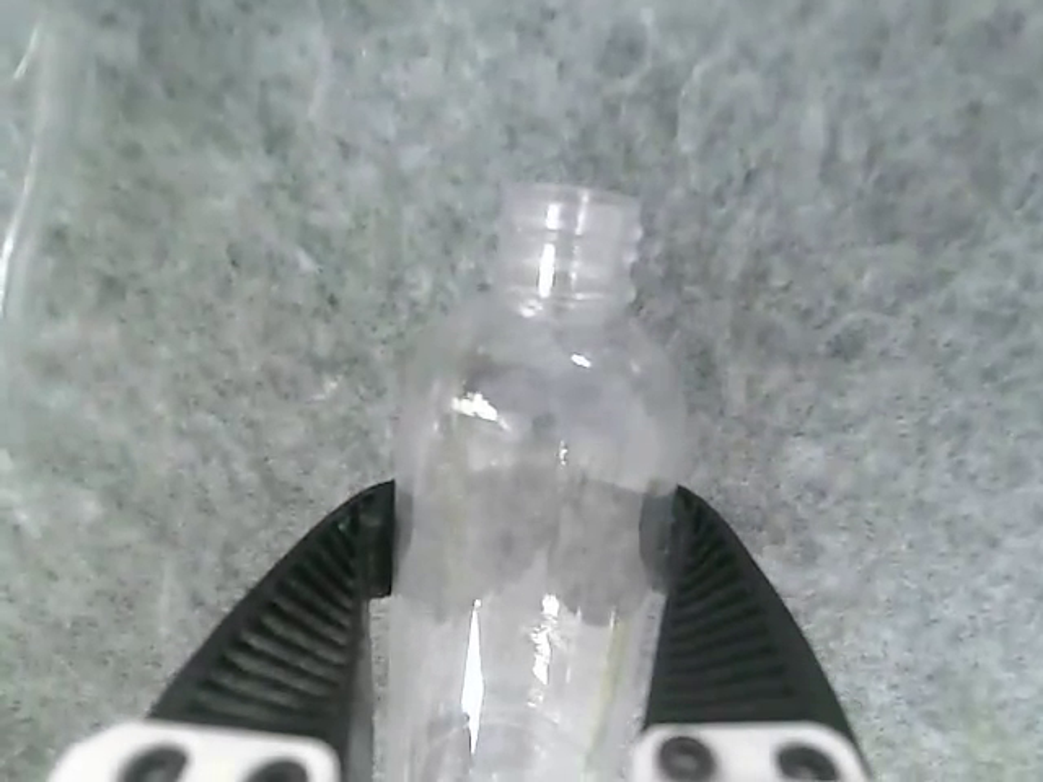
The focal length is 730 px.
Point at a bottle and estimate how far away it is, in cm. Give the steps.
Location: (541, 443)
Edge pixels: (397, 480), (673, 491)
Size in the image = √((673 - 397)² + (491 - 480)²) = 276 px
Actual size ≈ 4.9 cm
Distance = focal length × actual size / size in the image = 730 × 4.9 / 276 = 13.0 cm
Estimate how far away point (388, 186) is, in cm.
11.6
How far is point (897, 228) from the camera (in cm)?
11.6
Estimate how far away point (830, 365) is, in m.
0.126
